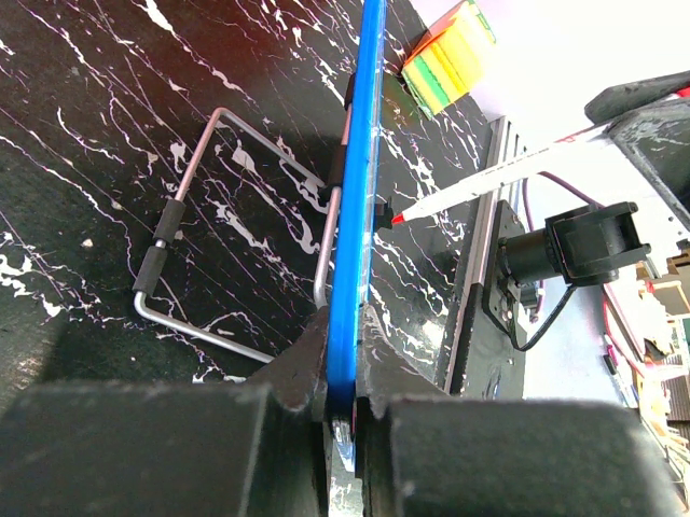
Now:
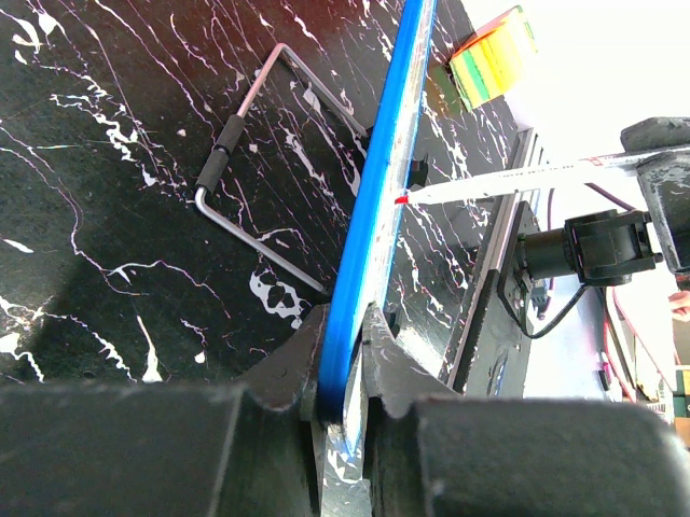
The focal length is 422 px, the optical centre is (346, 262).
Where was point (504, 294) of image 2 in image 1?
[489, 309]
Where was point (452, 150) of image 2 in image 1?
[415, 167]
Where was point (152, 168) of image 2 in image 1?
[55, 295]
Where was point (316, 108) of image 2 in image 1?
[249, 167]
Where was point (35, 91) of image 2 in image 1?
out of view
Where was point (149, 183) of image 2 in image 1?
[53, 314]
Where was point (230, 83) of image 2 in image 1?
[141, 169]
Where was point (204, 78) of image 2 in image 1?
[107, 172]
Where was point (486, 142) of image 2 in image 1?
[453, 147]
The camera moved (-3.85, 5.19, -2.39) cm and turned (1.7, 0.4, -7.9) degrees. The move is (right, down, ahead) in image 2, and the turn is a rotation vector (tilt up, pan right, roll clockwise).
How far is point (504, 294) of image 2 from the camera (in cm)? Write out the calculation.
Match in image 1: (489, 309)
Lens distortion: small
Corrected for the turn = (489, 309) rotated by (-1.7, -0.4, 7.9) degrees = (478, 341)
Shift in y = 341 − 294 = 47 px
Pixels from centre = 341 − 262 = 79 px
Depth = (focal length × move down − pixels from centre × move ahead) / shift = (422 × 5.19 − 79 × (-2.39)) / 47 = (2190.18 − (-188.81)) / 47 = 2378.99 / 47 = 50.6 cm
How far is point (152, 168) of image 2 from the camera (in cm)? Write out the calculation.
Match in image 1: (55, 295)
Lens distortion: small
Corrected for the turn = (55, 295) rotated by (-1.7, -0.4, 7.9) degrees = (48, 267)
Shift in x = 48 − 152 = -104 px
Pixels from centre = 48 − 346 = -298 px
Depth = (focal length × move right − pixels from centre × move ahead) / shift = (422 × (-3.85) − (-298) × (-2.39)) / (-104) = (-1624.7 − 712.22) / (-104) = -2336.92 / (-104) = 22.5 cm
